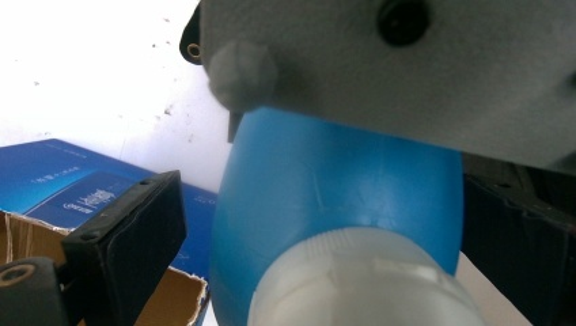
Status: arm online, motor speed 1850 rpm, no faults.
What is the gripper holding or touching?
A blue bottle with a white cap is between the gripper's black jaws.
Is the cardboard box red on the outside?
No, the outside of the cardboard box is blue.
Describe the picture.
A close-up shows a blue bottle with a ridged white cap between black gripper jaws, with an open blue cardboard box on a white surface behind it.
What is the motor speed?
1850 rpm
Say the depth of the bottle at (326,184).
6.4 cm or so.
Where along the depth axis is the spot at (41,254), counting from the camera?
Around 25.7 cm.
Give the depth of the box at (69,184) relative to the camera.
About 27.4 cm from the camera.
